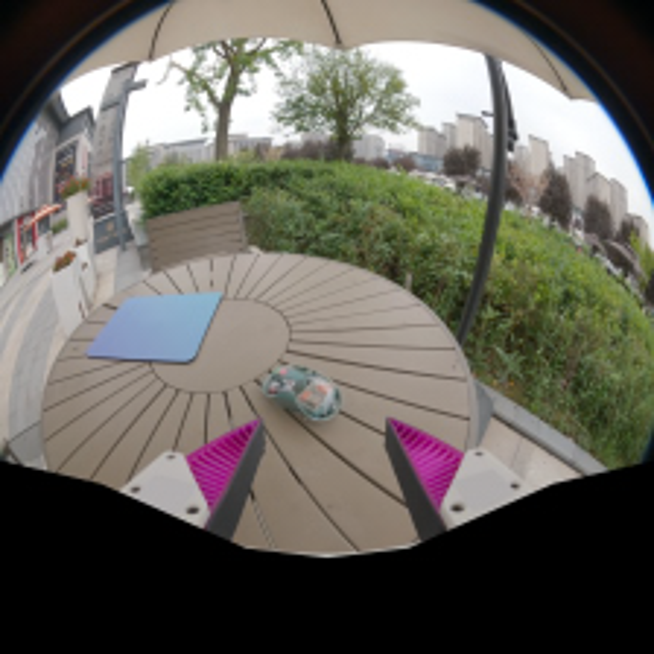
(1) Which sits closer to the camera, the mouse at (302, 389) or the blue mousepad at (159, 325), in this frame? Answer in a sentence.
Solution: Measured from the camera, the closer of the mouse at (302, 389) and the blue mousepad at (159, 325) is the mouse.
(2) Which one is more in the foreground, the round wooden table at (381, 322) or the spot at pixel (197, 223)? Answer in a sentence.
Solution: Comparing how far the round wooden table at (381, 322) and the spot at pixel (197, 223) are from the camera, the nearer is the round wooden table at (381, 322).
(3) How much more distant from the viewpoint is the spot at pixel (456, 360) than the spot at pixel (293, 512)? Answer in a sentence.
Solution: Relative to the spot at pixel (293, 512), the spot at pixel (456, 360) is further back by 18.5 cm.
